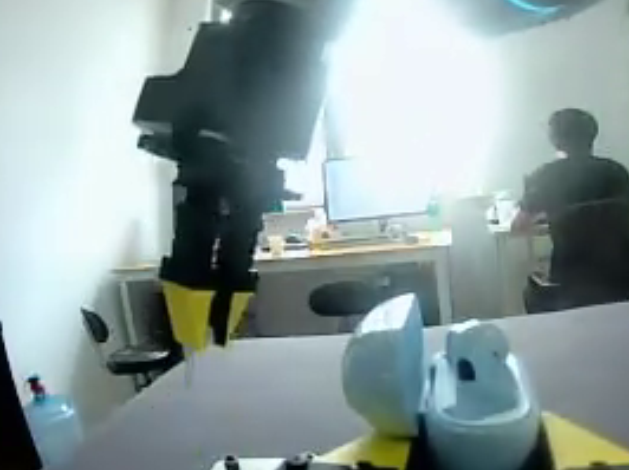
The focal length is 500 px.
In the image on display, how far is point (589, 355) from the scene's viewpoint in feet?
1.48

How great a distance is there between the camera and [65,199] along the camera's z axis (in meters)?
2.16

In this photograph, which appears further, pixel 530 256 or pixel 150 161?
pixel 150 161

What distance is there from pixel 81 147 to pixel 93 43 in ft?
1.78

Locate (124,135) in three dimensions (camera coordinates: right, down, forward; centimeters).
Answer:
(-109.3, -52.4, 260.7)

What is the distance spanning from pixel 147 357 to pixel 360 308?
36.78 inches

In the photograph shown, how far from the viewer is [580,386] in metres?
0.39

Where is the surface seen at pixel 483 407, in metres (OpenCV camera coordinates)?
(0.034, 0.037, 0.097)

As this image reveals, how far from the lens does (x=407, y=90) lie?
2.69m

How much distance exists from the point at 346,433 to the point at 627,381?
0.26 m

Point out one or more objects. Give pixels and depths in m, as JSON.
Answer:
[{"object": "lid", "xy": [386, 362], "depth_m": 0.096}]

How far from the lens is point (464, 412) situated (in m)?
0.10

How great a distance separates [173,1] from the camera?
2.94 meters

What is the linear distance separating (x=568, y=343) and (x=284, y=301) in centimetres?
221.0

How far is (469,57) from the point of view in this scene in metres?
2.58

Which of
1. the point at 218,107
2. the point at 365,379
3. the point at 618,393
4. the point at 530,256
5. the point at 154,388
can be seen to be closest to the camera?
the point at 365,379

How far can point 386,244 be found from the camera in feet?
7.25

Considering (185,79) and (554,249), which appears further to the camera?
(554,249)
